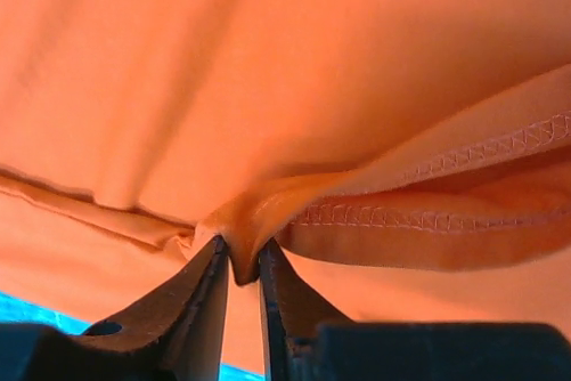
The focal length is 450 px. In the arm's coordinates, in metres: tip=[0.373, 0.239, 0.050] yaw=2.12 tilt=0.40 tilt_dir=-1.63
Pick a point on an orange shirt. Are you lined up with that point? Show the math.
Orange shirt: pixel (243, 249)
Where the gripper would land: (242, 245)
Offset right in the image ≈ 0.002 m
Offset up in the image ≈ 0.003 m
Image right, in the arm's axes = (cos(yaw), sin(yaw)) = (cos(2.12), sin(2.12)) = (-0.522, 0.853)
Image up, in the arm's axes = (-sin(yaw), cos(yaw)) = (-0.853, -0.522)
Move = offset right × image right + offset up × image up = 0.002 × (-0.522, 0.853) + 0.003 × (-0.853, -0.522) = (-0.004, 0.000) m
New position = tip + move = (0.373, 0.239) + (-0.004, 0.000) = (0.369, 0.239) m
Distance to move = √((-0.004)² + 0.000²) = 0.004 m
Lined up (within 0.02 m)? 0.004 < 0.02, so yes
